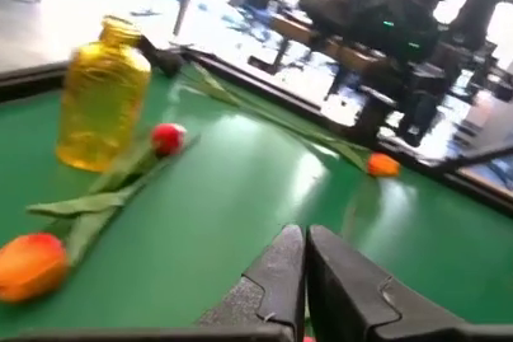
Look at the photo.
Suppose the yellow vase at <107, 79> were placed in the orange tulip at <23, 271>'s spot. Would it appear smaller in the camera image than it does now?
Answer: No.
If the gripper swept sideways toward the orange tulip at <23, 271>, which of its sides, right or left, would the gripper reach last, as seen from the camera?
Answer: Left.
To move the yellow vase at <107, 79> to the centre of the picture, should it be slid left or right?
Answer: Right.
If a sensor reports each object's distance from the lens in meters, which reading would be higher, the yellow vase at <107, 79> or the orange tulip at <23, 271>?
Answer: The yellow vase.
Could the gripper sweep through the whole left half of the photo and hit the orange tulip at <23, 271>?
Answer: Yes.
